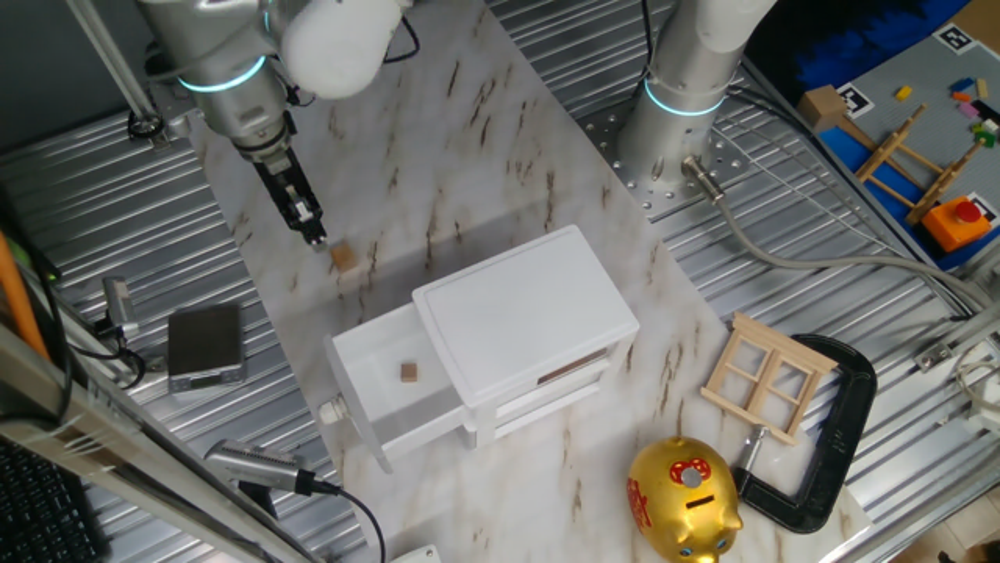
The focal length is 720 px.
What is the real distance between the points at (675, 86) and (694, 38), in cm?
9.2
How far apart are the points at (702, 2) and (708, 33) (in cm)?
5.4
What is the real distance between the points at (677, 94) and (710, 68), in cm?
6.7
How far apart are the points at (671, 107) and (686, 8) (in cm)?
16.8
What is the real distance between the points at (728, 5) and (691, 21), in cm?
6.2
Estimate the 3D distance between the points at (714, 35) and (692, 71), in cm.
7.3
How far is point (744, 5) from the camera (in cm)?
89.6
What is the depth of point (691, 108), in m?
1.068
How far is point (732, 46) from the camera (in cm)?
96.6
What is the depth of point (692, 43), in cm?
96.4
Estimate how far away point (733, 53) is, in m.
0.984
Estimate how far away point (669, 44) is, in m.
1.000
